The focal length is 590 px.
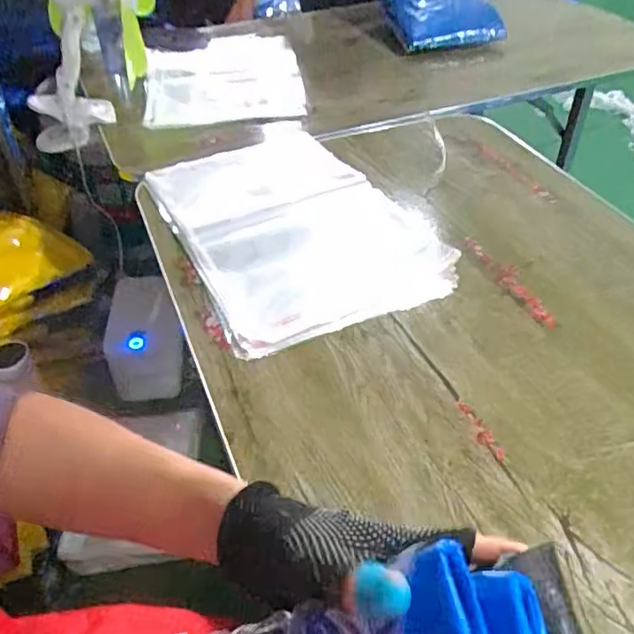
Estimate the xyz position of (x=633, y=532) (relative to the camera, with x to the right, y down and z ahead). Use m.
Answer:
(0.250, 0.171, 0.464)

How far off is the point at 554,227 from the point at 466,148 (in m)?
0.212

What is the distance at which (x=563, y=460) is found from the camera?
0.510 metres

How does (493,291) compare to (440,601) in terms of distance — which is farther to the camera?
(493,291)

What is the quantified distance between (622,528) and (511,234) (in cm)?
39.8

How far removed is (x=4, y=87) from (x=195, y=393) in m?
0.657

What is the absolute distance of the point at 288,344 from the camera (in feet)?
1.985

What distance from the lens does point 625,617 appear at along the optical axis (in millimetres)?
418

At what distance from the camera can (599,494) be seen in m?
0.490

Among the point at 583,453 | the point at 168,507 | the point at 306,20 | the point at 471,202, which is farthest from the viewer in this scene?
the point at 306,20

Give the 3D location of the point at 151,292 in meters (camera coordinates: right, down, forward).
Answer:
(-0.334, -0.049, 1.185)

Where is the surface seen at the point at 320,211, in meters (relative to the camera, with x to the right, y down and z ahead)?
(0.005, -0.141, 0.787)

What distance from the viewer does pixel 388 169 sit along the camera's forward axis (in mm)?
913

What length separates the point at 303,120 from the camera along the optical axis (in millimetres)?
960

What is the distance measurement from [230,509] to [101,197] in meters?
0.965

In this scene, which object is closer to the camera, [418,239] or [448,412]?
[448,412]

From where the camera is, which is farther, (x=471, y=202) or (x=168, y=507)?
(x=471, y=202)

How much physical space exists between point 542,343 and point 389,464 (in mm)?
230

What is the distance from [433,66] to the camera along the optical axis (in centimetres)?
119.8

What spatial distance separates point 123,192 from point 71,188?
11.3cm

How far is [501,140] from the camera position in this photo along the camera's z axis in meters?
0.914

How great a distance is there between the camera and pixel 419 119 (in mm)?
990

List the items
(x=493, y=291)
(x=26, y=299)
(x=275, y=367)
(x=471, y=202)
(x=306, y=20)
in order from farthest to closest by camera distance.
1. (x=306, y=20)
2. (x=26, y=299)
3. (x=471, y=202)
4. (x=493, y=291)
5. (x=275, y=367)
